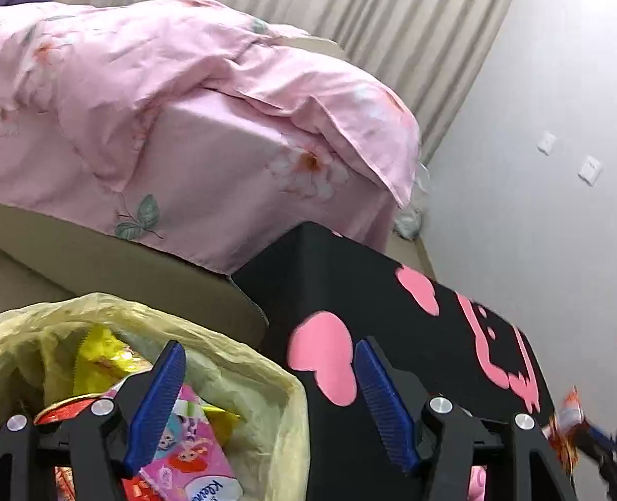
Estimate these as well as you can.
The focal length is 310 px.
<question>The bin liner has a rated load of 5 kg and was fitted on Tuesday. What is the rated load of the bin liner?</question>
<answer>5 kg</answer>
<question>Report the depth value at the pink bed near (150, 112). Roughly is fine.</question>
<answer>~362 mm</answer>
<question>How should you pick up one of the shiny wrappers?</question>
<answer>Pinch it gently by an edge so it doesn't slip or tear.</answer>
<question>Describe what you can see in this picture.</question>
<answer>Your gripper is over a black surface with pink shapes and a lined container of colourful wrappers, with a bed in pink floral bedding behind and another gripper's tip with an orange wrapper at the right edge.</answer>
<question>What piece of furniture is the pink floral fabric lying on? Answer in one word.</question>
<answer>Bed</answer>
